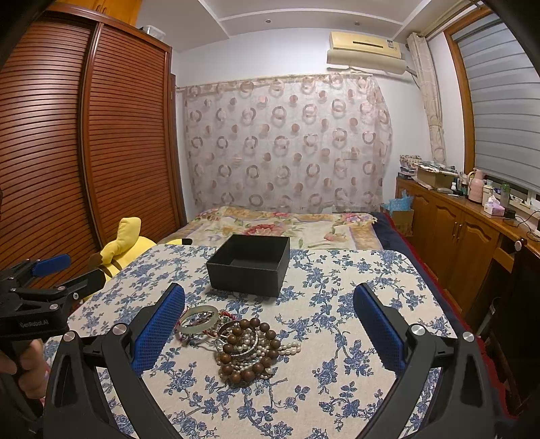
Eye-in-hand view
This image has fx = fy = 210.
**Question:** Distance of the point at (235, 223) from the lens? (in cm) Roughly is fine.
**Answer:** 147 centimetres

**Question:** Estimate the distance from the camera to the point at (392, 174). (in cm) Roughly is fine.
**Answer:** 199 centimetres

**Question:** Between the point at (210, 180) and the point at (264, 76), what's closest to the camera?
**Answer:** The point at (264, 76)

